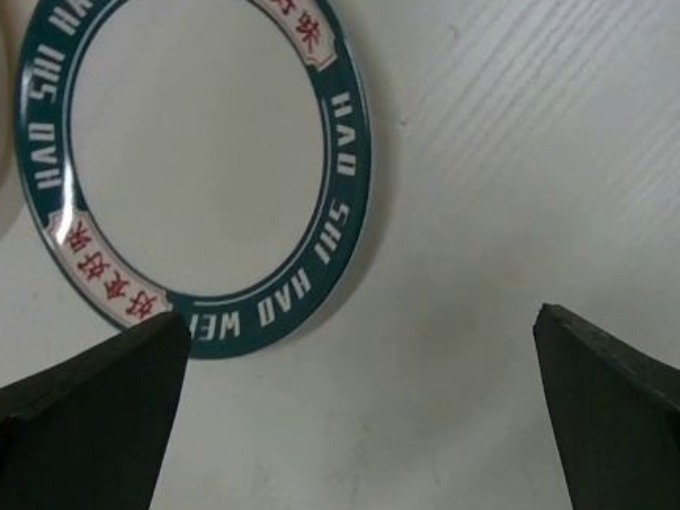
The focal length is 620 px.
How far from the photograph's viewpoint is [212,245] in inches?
10.76

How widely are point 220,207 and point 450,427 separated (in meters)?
0.13

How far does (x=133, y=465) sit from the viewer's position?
0.12 m

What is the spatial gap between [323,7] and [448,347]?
0.13m

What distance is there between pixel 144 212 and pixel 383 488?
0.16 metres

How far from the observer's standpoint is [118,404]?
0.11 meters

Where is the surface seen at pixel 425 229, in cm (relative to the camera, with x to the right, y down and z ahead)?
(3.2, -1.0, 23.4)

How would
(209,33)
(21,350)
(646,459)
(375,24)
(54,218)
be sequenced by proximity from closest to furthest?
(646,459)
(375,24)
(209,33)
(54,218)
(21,350)

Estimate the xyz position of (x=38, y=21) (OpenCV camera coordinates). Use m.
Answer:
(-0.132, -0.102, 0.276)

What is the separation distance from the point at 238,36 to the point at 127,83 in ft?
0.20

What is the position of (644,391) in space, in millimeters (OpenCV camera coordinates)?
(45, 20, 88)

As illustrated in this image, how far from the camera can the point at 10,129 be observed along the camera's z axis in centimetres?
31.4

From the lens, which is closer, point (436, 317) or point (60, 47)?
point (436, 317)

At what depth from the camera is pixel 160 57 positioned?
0.27 meters

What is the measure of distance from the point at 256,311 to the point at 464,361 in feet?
0.29

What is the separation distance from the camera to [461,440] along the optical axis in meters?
0.25

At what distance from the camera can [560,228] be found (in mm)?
212

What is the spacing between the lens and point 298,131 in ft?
0.80

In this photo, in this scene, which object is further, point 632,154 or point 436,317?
point 436,317

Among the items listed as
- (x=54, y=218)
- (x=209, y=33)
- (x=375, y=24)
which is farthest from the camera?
(x=54, y=218)

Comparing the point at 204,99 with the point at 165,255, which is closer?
the point at 204,99

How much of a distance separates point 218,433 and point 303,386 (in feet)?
0.19

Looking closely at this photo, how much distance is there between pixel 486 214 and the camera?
0.22 m
